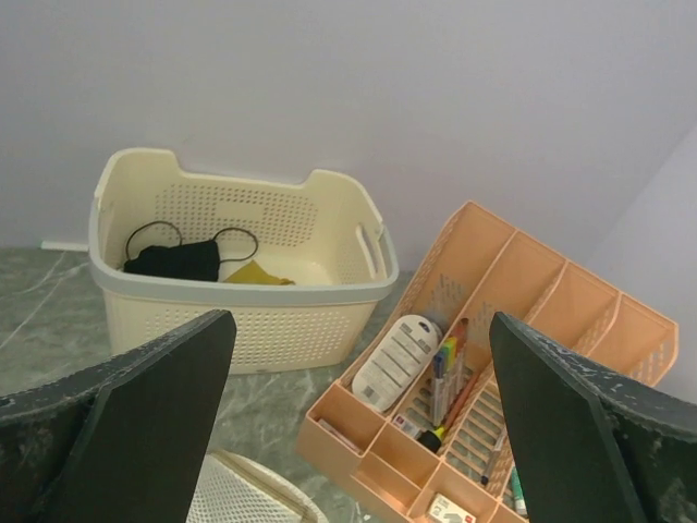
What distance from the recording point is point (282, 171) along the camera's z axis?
75.8 centimetres

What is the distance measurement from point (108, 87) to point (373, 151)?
380 millimetres

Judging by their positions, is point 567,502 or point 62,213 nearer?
point 567,502

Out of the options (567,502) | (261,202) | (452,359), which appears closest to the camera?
(567,502)

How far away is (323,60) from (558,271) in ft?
1.432

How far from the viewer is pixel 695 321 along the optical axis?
0.815 m

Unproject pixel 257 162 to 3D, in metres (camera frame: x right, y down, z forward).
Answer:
(-0.139, -0.152, 0.740)

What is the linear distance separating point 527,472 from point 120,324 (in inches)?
21.48

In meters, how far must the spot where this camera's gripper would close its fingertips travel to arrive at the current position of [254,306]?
0.433

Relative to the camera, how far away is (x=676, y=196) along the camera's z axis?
86.2 centimetres

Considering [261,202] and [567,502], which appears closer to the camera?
[567,502]

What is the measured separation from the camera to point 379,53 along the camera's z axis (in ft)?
2.170

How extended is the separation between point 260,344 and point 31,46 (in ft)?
1.478

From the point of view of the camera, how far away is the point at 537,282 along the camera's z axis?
654mm

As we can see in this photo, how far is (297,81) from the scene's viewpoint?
666 mm

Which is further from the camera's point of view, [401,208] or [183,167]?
[401,208]

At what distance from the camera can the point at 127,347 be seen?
591 millimetres

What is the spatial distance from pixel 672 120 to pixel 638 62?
0.164 meters

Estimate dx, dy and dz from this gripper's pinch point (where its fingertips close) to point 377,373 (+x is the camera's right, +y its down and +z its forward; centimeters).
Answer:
(4.0, 14.7, 54.4)

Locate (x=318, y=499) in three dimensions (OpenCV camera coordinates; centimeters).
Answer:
(-3.6, 29.2, 57.5)

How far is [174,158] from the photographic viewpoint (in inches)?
27.40

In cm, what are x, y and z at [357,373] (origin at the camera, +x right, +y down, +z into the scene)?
(1.5, 16.3, 68.8)

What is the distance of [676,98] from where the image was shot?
80.0 centimetres

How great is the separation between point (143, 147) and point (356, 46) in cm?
33.3

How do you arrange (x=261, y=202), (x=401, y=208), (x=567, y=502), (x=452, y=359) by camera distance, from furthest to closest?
(x=401, y=208) → (x=261, y=202) → (x=452, y=359) → (x=567, y=502)

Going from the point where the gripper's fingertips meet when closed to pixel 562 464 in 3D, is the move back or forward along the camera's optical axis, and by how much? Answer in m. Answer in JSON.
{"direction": "back", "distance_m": 0.061}

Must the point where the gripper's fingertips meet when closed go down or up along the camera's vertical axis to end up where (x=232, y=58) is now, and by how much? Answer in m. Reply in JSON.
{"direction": "up", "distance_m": 0.286}
